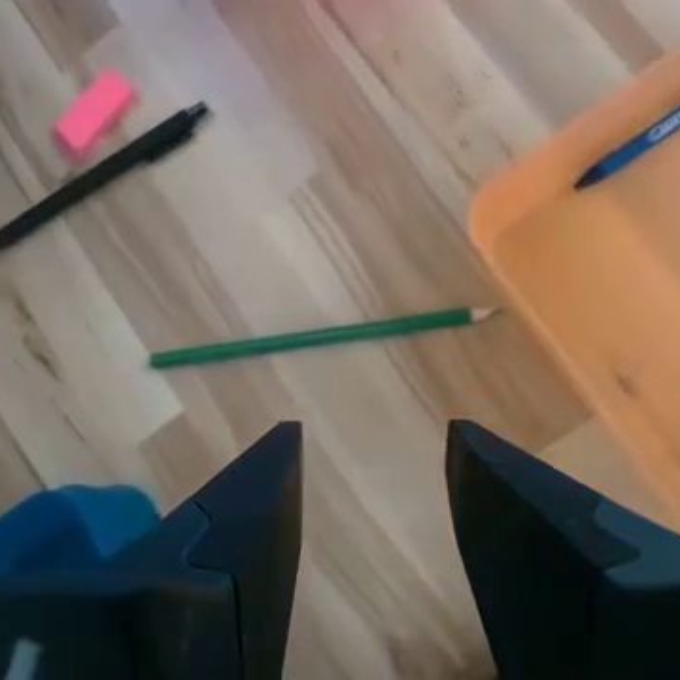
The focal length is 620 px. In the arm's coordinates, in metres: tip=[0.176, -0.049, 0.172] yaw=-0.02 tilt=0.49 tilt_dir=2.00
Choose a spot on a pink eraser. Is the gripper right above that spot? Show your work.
Pink eraser: at (95, 110)
Going straight down, the gripper lands at: (432, 411)
Error right in the picture ≈ -0.174 m
Error up in the picture ≈ 0.157 m
Picture right, in the arm's axes = (cos(yaw), sin(yaw)) = (cos(-0.02), sin(-0.02)) = (1.000, -0.020)
Picture up, in the arm's axes = (-sin(yaw), cos(yaw)) = (0.020, 1.000)
Move = error right * picture right + error up * picture up = -0.174 * (1.000, -0.020) + 0.157 * (0.020, 1.000) = (-0.171, 0.160) m
Goal = tip + move = (0.176, -0.049) + (-0.171, 0.160) = (0.005, 0.111) m
Length of the move = sqrt((-0.171)^2 + 0.160^2) = 0.234 m
Lined up (within 0.02 m)? 0.234 >= 0.02, so no
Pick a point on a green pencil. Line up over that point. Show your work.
Green pencil: at (322, 340)
Going straight down, the gripper lands at: (432, 411)
Error right in the picture ≈ -0.053 m
Error up in the picture ≈ 0.033 m
Picture right, in the arm's axes = (cos(yaw), sin(yaw)) = (cos(-0.02), sin(-0.02)) = (1.000, -0.020)
Picture up, in the arm's axes = (-sin(yaw), cos(yaw)) = (0.020, 1.000)
Move = error right * picture right + error up * picture up = -0.053 * (1.000, -0.020) + 0.033 * (0.020, 1.000) = (-0.052, 0.034) m
Goal = tip + move = (0.176, -0.049) + (-0.052, 0.034) = (0.124, -0.015) m
Length of the move = sqrt((-0.052)^2 + 0.034^2) = 0.062 m
Lined up to begin with (within 0.02 m)? 0.062 >= 0.02, so no
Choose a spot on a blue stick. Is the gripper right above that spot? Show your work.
Blue stick: at (667, 125)
Going straight down, the gripper lands at: (432, 411)
Error right in the picture ≈ 0.104 m
Error up in the picture ≈ 0.127 m
Picture right, in the arm's axes = (cos(yaw), sin(yaw)) = (cos(-0.02), sin(-0.02)) = (1.000, -0.020)
Picture up, in the arm's axes = (-sin(yaw), cos(yaw)) = (0.020, 1.000)
Move = error right * picture right + error up * picture up = 0.104 * (1.000, -0.020) + 0.127 * (0.020, 1.000) = (0.107, 0.125) m
Goal = tip + move = (0.176, -0.049) + (0.107, 0.125) = (0.283, 0.076) m
Length of the move = sqrt(0.107^2 + 0.125^2) = 0.165 m
Lined up (within 0.02 m)? 0.165 >= 0.02, so no
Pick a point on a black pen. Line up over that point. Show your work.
Black pen: at (95, 174)
Going straight down, the gripper lands at: (432, 411)
Error right in the picture ≈ -0.172 m
Error up in the picture ≈ 0.122 m
Picture right, in the arm's axes = (cos(yaw), sin(yaw)) = (cos(-0.02), sin(-0.02)) = (1.000, -0.020)
Picture up, in the arm's axes = (-sin(yaw), cos(yaw)) = (0.020, 1.000)
Move = error right * picture right + error up * picture up = -0.172 * (1.000, -0.020) + 0.122 * (0.020, 1.000) = (-0.170, 0.125) m
Goal = tip + move = (0.176, -0.049) + (-0.170, 0.125) = (0.006, 0.076) m
Length of the move = sqrt((-0.170)^2 + 0.125^2) = 0.211 m
Lined up to begin with (within 0.02 m)? 0.211 >= 0.02, so no
